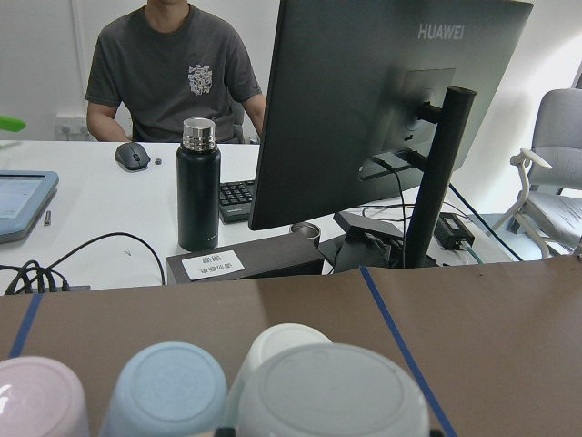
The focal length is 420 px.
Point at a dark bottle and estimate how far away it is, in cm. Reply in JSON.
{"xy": [198, 154], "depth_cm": 65.5}
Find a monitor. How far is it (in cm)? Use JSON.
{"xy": [356, 66], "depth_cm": 51.2}
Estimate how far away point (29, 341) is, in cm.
42.0
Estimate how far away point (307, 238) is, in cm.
71.8
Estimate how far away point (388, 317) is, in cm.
50.8
